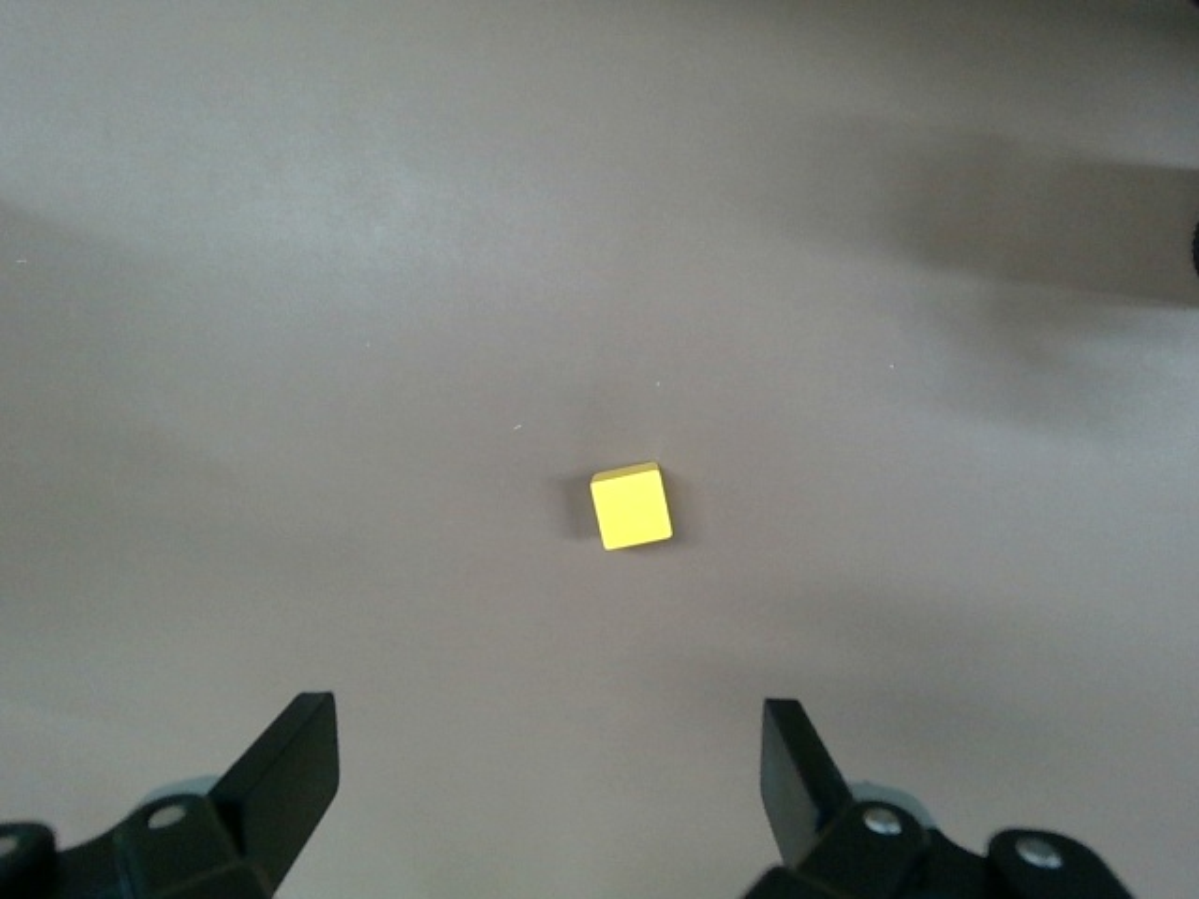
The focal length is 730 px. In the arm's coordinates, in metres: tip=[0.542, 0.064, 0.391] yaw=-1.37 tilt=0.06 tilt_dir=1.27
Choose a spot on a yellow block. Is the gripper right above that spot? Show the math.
Yellow block: at (626, 495)
Where the gripper would land: (610, 494)
Gap right in the picture ≈ 0.011 m
Gap up in the picture ≈ 0.000 m
Picture right, in the arm's axes = (cos(yaw), sin(yaw)) = (cos(-1.37), sin(-1.37)) = (0.199, -0.980)
Picture up, in the arm's axes = (-sin(yaw), cos(yaw)) = (0.980, 0.199)
Move = gap right × picture right + gap up × picture up = 0.011 × (0.199, -0.980) + 0.000 × (0.980, 0.199) = (0.002, -0.011) m
Goal = tip + move = (0.542, 0.064) + (0.002, -0.011) = (0.544, 0.053) m
Length of the move = √(0.002² + (-0.011)²) = 0.011 m
Lined up (within 0.02 m)? 0.011 < 0.02, so yes
